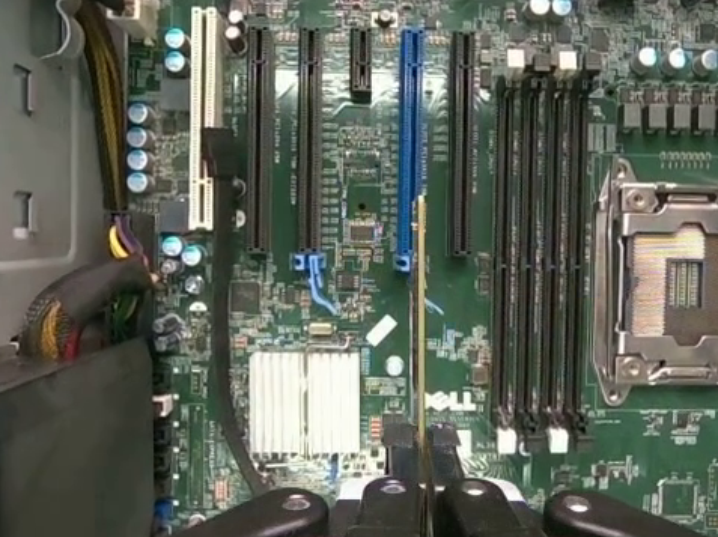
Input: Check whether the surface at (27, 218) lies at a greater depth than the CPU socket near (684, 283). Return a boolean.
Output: false
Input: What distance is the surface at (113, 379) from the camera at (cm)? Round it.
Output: 19 cm
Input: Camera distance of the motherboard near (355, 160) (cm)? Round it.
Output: 24 cm
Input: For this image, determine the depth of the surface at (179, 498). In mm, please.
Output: 249 mm
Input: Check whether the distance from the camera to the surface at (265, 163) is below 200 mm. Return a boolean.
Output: false
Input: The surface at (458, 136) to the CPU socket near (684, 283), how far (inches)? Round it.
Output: 4 in
